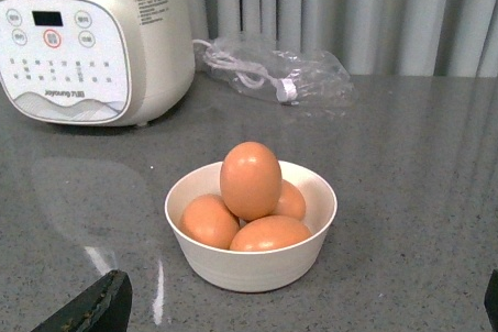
Operator: left or right to line up w/ the round white bowl at 252,263? Tell me briefly.
Robot: Hmm, left.
Operator: What advance is still needed to bring the fingertips level with the round white bowl at 252,263? Tell me briefly.
Robot: About 12.9 centimetres, forward only.
